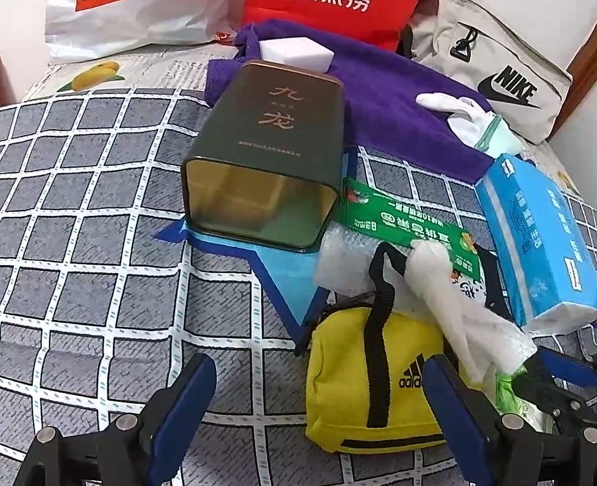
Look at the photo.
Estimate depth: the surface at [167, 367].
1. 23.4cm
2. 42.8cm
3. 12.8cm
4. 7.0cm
3

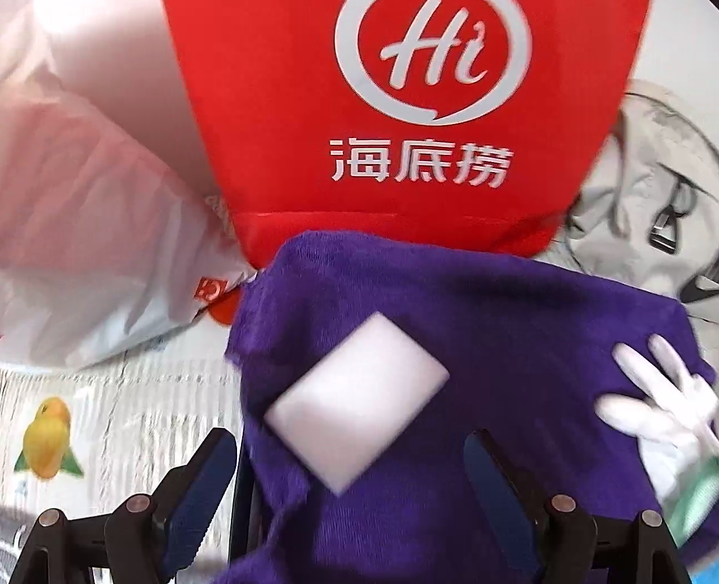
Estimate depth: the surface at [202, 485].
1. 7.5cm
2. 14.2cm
1

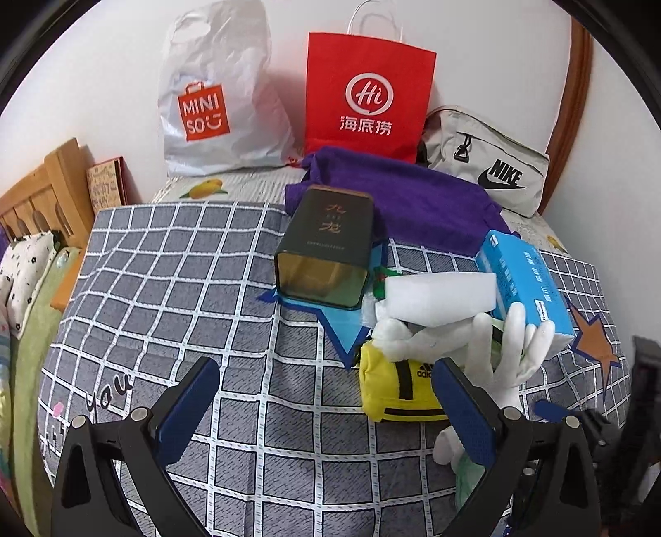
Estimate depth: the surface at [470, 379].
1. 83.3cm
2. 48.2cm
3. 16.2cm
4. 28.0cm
3

